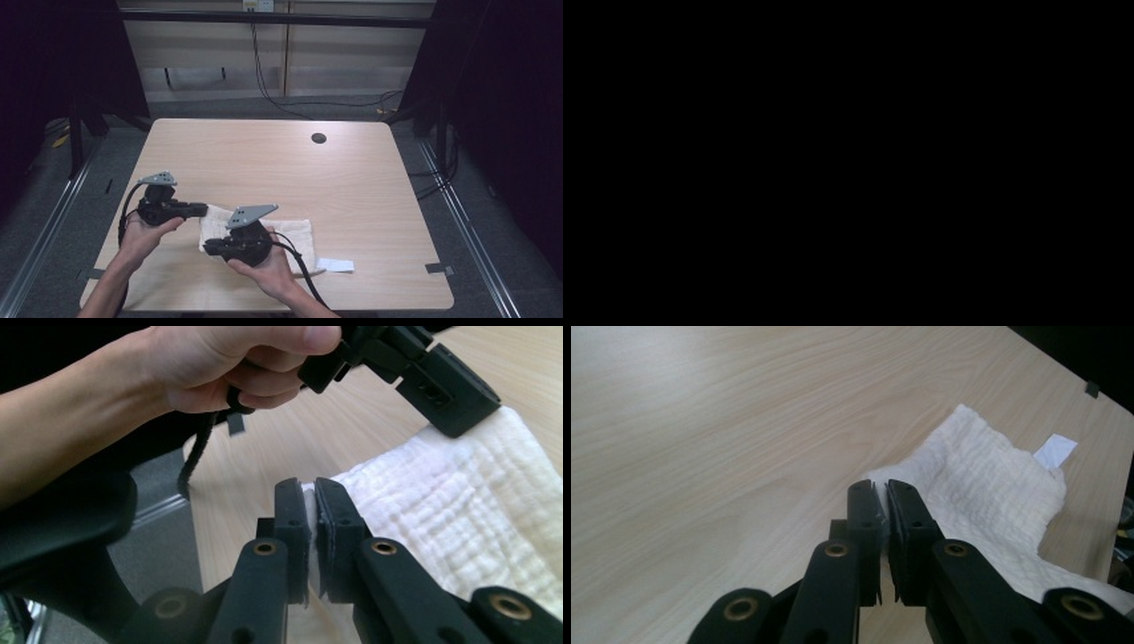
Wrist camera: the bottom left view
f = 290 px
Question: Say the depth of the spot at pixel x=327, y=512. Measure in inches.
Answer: 3.4 in

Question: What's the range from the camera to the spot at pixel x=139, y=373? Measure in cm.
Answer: 17.1 cm

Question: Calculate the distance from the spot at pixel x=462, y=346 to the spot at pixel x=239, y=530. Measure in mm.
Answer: 365 mm

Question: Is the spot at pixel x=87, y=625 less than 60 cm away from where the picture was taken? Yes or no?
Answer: Yes

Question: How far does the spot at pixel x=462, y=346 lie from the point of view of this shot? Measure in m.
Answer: 0.368 m

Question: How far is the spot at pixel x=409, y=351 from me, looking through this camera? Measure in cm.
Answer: 12.9 cm

